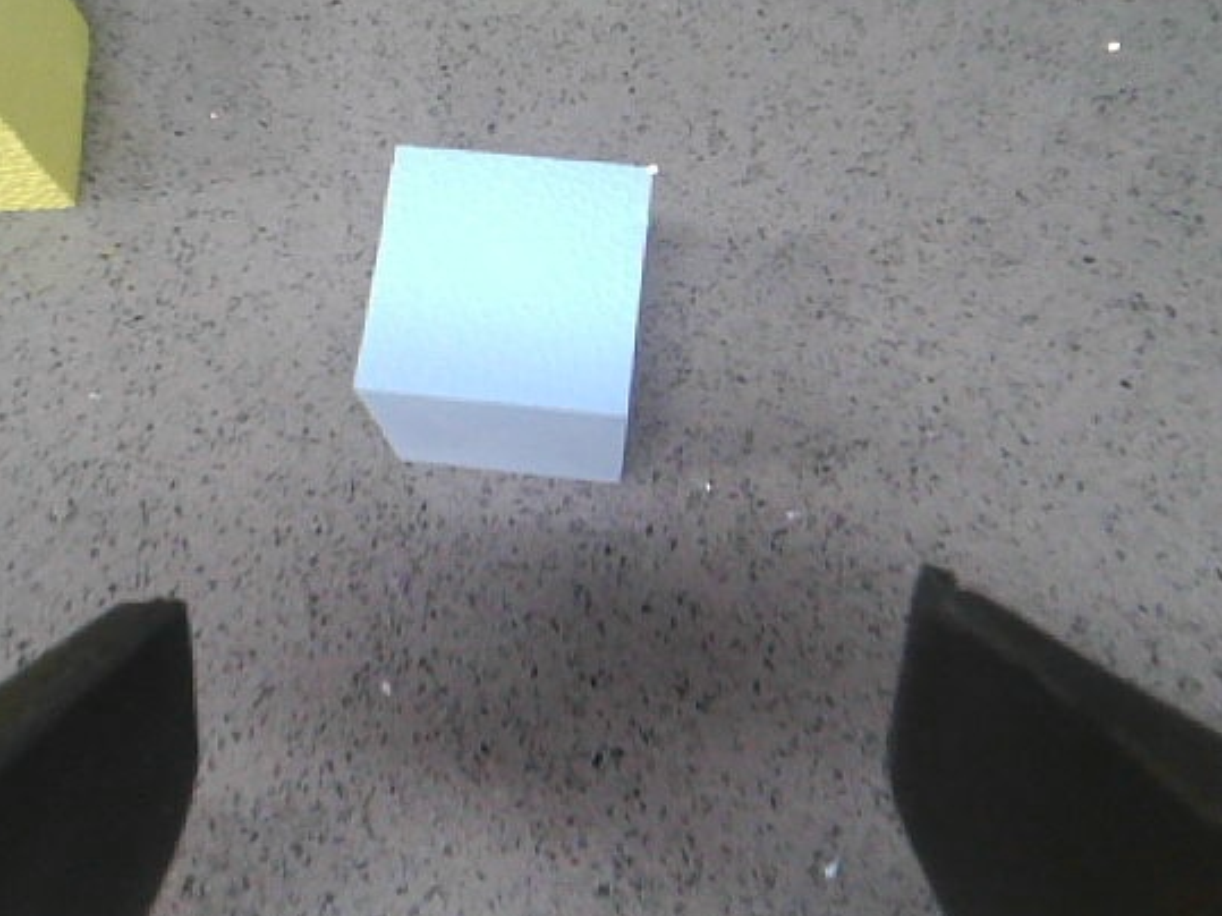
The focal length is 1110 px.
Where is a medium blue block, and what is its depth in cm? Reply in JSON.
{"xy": [499, 336], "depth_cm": 24.1}
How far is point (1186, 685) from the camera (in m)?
0.270
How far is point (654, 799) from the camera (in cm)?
26.8
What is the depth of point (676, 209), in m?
0.318
